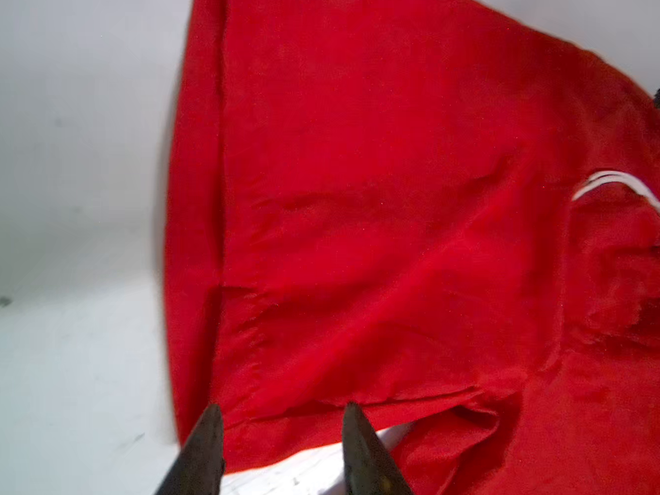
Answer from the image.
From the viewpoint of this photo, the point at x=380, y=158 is 24.0 centimetres away.
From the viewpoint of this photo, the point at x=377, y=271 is 21.8 centimetres away.
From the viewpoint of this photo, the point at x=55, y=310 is 14.4 centimetres away.
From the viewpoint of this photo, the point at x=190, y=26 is 18.7 centimetres away.
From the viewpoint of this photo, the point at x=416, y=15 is 27.2 centimetres away.
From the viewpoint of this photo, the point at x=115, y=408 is 15.4 centimetres away.
